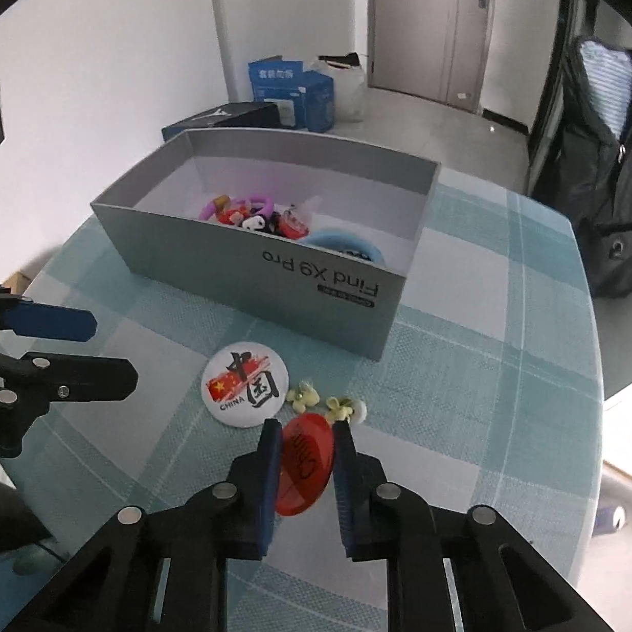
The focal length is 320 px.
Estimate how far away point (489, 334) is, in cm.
15.5
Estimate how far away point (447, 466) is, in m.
0.124
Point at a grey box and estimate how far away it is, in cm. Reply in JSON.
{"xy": [340, 299], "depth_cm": 12.2}
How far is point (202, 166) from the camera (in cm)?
20.4
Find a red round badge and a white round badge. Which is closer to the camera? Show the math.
Red round badge: pixel (294, 495), depth ≈ 11.1 cm
White round badge: pixel (246, 377), depth ≈ 14.4 cm
Compare the depths: 11.1 < 14.4
Answer: red round badge
